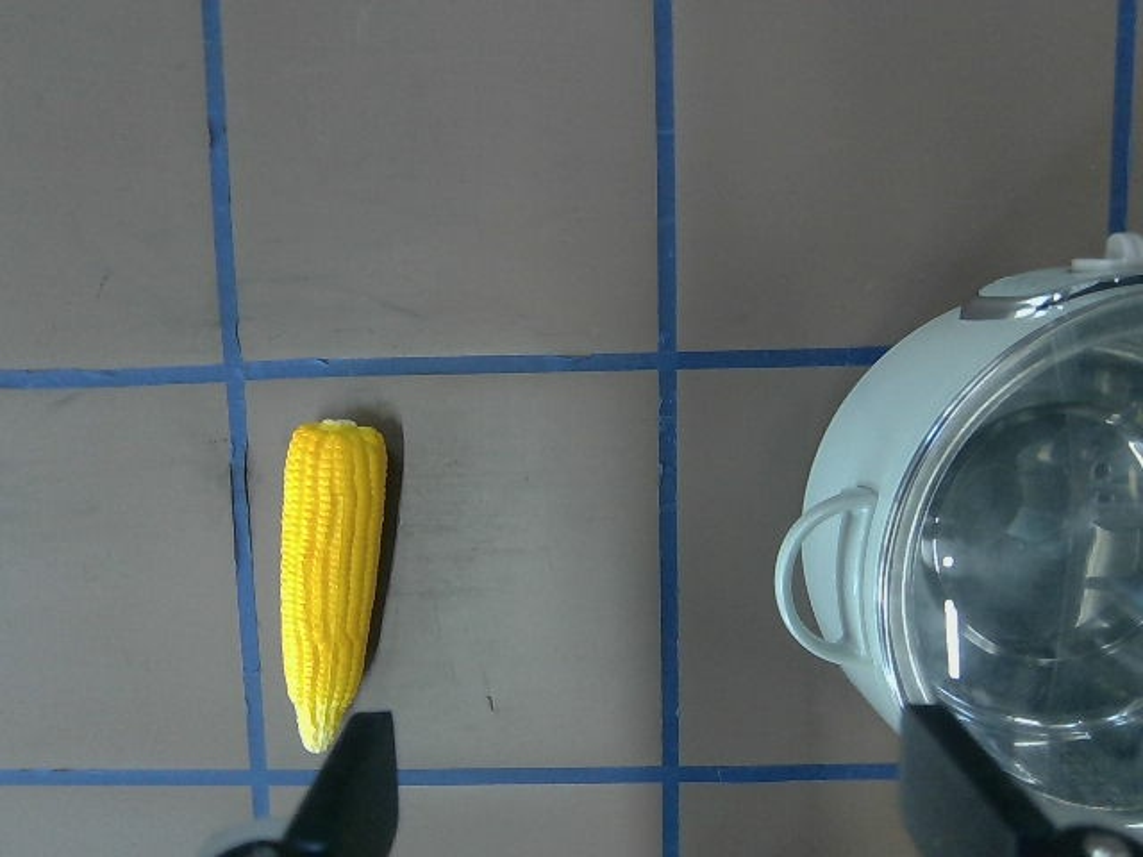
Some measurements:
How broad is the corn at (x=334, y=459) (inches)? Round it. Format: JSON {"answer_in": 2}
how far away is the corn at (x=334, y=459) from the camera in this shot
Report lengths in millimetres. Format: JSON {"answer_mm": 420}
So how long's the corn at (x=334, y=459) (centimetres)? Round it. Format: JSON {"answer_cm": 18}
